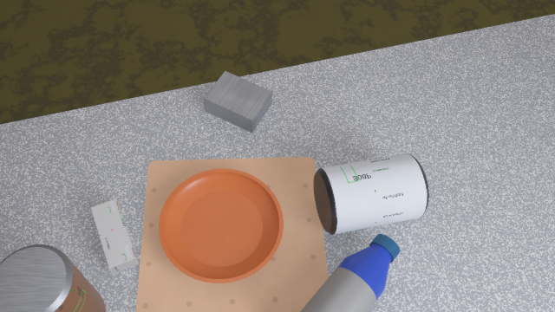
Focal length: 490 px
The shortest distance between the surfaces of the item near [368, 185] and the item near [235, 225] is 4.2 cm.
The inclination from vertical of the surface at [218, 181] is 59°.
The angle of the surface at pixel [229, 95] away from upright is 90°.
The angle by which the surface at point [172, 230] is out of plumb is 60°.
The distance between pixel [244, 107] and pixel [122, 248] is 22.2 cm.
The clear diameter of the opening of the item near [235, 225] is 12.8 cm.
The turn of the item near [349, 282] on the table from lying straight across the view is 49°.
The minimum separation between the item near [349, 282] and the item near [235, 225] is 5.9 cm.
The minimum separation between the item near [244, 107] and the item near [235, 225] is 6.7 cm.
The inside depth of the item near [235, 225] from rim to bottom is 1.3 cm.
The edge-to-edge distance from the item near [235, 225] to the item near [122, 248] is 2.8 cm.
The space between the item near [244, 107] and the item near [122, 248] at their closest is 16.3 cm.
